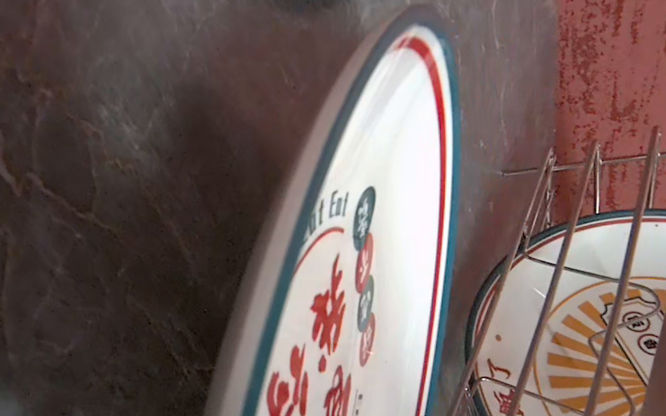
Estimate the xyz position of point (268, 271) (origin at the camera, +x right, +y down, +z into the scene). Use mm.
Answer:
(-9, 8, 76)

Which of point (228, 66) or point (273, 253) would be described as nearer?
point (273, 253)

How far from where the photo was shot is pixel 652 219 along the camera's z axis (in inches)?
15.03

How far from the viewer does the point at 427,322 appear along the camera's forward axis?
0.234 m

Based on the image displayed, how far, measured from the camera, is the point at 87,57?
11.6 cm

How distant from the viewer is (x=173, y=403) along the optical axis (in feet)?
0.492

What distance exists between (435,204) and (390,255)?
2.5 centimetres

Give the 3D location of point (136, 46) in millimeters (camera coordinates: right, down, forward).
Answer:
(-48, -37, 129)

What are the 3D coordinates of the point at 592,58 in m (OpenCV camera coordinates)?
(0.201, -0.110, 0.543)

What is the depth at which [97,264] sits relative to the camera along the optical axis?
0.400 ft

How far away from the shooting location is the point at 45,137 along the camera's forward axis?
0.108 meters

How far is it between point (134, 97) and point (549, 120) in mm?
451

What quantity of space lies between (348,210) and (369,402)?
0.086 meters

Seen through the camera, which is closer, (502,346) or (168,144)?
(168,144)

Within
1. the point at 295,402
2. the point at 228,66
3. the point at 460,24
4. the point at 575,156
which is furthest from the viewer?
the point at 575,156

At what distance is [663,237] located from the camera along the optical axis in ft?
1.246

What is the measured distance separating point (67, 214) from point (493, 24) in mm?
309

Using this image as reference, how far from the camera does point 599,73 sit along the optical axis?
54.6 centimetres

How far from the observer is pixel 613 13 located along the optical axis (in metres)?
0.519

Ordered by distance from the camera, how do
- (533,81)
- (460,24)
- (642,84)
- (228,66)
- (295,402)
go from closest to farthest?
(295,402), (228,66), (460,24), (533,81), (642,84)

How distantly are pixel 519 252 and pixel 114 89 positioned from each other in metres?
0.301

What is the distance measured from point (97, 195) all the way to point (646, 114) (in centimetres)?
52.6

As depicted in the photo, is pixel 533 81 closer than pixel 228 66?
No
